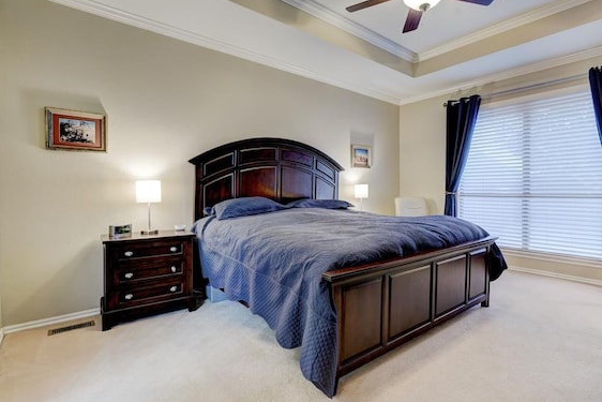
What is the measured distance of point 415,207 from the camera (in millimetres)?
5167

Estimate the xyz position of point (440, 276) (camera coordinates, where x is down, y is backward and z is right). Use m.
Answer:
(0.58, -2.38, 1.09)

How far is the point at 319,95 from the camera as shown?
4.65m

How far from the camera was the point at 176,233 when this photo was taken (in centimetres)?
305

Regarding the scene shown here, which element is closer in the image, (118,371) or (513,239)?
(118,371)

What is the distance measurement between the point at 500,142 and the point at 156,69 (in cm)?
458

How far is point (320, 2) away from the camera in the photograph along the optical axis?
3.24m

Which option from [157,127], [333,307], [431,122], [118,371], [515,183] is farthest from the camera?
[431,122]

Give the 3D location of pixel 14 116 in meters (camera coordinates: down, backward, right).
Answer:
(-0.68, -2.64, -2.30)

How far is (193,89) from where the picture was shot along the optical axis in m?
3.52

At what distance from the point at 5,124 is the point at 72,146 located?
43cm

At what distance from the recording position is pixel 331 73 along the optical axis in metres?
4.49

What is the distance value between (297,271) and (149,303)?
165 centimetres

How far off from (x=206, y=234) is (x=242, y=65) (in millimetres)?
2129

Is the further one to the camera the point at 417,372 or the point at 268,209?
the point at 268,209

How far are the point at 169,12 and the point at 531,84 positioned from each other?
450cm

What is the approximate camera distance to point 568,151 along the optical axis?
12.4ft

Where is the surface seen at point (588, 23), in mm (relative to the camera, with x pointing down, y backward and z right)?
(-1803, -2983, 2914)

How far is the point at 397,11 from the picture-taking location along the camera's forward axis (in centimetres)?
333

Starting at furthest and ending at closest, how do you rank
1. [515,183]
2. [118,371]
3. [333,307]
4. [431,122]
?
1. [431,122]
2. [515,183]
3. [118,371]
4. [333,307]

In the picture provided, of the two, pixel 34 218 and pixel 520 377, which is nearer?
pixel 520 377

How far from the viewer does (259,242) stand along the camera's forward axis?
7.61ft

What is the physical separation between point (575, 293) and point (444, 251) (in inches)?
86.2
